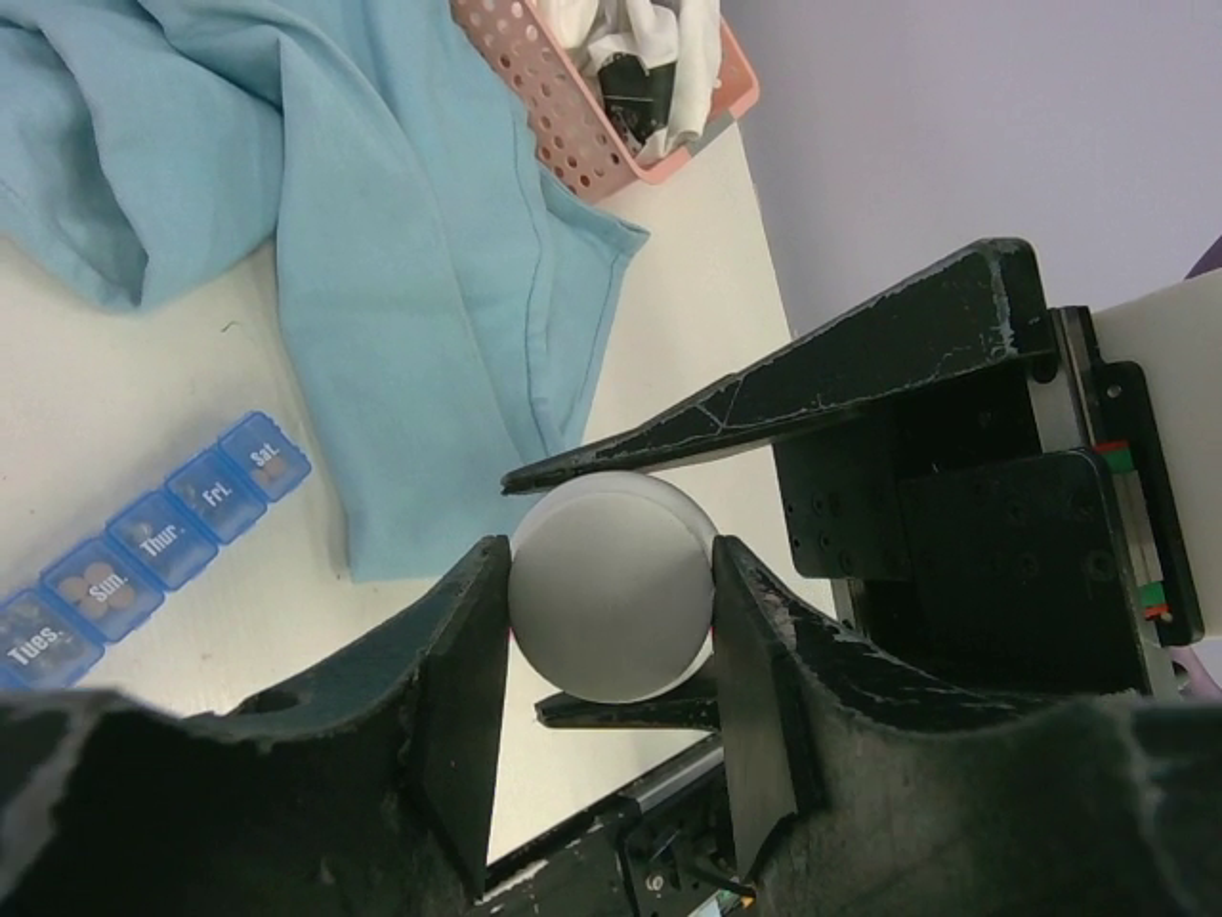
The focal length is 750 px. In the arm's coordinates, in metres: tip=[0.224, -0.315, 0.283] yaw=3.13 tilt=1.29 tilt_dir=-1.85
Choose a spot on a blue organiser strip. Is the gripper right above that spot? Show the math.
Blue organiser strip: pixel (111, 581)
Spot straight below the gripper: (610, 553)
Offset right in the image ≈ -0.045 m
Offset up in the image ≈ 0.017 m (as if seen from straight overhead; perspective puts the point's pixel below the landing spot)
Image right, in the arm's axes = (cos(yaw), sin(yaw)) = (cos(3.13), sin(3.13)) = (-1.000, 0.012)
Image up, in the arm's axes = (-sin(yaw), cos(yaw)) = (-0.012, -1.000)
Move = offset right × image right + offset up × image up = -0.045 × (-1.000, 0.012) + 0.017 × (-0.012, -1.000) = (0.045, -0.018) m
Goal = tip + move = (0.224, -0.315) + (0.045, -0.018) = (0.269, -0.333) m
Length of the move = √(0.045² + (-0.018)²) = 0.048 m
Lined up (within 0.02 m)? 0.048 ≥ 0.02, so no
